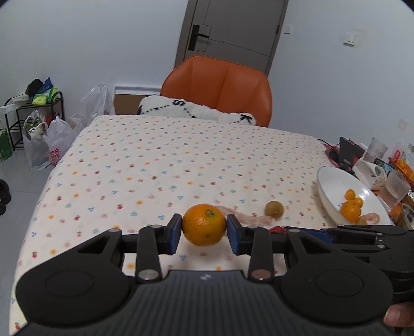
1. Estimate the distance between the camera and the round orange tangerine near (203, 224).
Approx. 0.141 metres
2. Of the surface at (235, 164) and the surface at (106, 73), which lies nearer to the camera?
The surface at (235, 164)
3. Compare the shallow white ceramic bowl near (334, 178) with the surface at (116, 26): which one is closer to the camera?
The shallow white ceramic bowl near (334, 178)
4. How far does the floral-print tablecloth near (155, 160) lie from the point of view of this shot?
Approx. 0.309 metres
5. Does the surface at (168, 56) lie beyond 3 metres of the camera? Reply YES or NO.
NO
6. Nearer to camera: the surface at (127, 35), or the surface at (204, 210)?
The surface at (204, 210)
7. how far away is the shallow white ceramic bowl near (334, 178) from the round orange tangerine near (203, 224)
Approx. 0.347 metres
